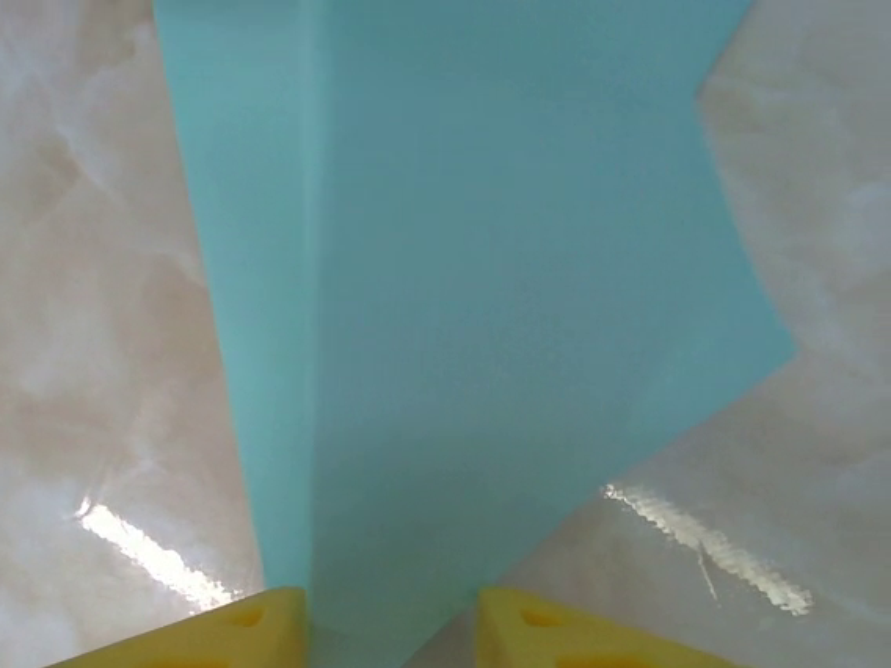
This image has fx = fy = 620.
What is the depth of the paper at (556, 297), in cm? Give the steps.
Actual span ≈ 9.2 cm
Endpoints: (225, 361), (748, 261)
Span in pixels = √((748 - 225)² + (361 - 261)²) = 532 px
Distance from the camera = focal length × actual span / span in pixels = 620 × 9.2 / 532 = 10.7 cm
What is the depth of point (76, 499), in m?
0.119
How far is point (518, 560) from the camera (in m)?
0.107
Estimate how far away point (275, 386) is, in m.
0.113
